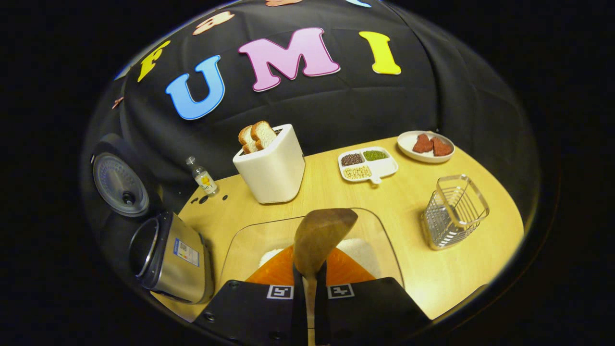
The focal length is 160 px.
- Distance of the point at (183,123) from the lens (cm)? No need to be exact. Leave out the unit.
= 49
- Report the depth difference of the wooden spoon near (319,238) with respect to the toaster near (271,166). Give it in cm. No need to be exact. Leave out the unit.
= -25
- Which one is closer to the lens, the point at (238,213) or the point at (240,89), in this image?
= point at (238,213)
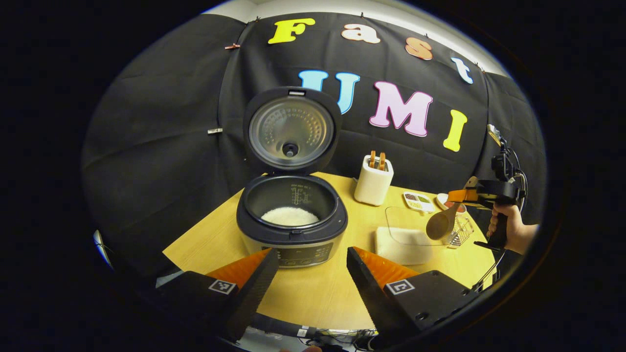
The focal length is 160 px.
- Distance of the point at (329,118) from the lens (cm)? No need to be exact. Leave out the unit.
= 34
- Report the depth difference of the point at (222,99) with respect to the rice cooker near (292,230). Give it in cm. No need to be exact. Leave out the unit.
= 49
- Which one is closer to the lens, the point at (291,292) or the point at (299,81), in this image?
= point at (291,292)
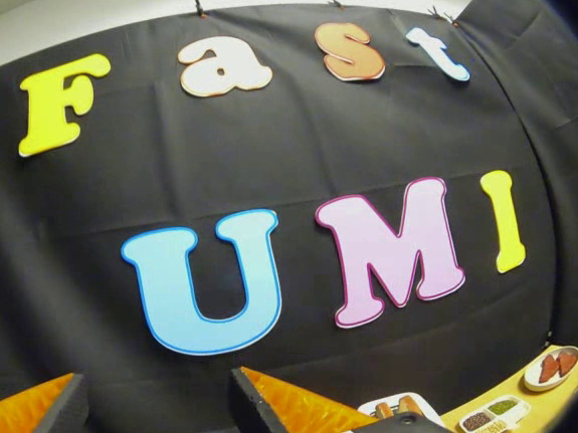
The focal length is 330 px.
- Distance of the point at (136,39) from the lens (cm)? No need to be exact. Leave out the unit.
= 77
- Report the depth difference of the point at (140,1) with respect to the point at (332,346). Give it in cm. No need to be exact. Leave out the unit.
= 26
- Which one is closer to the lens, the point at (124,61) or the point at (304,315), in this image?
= point at (304,315)
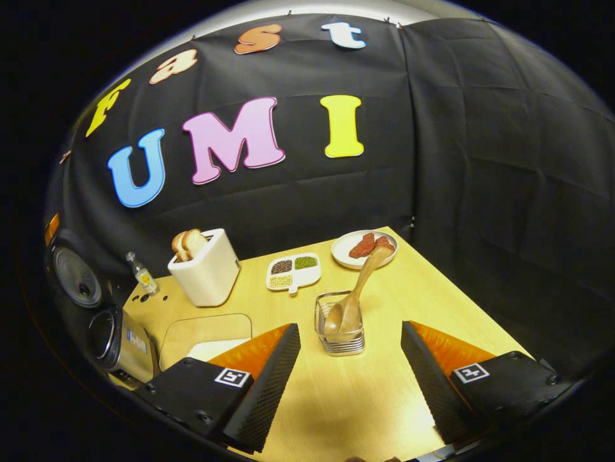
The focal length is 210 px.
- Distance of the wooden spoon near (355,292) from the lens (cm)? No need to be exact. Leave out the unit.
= 30
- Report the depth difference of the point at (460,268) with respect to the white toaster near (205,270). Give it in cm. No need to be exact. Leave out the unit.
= 28
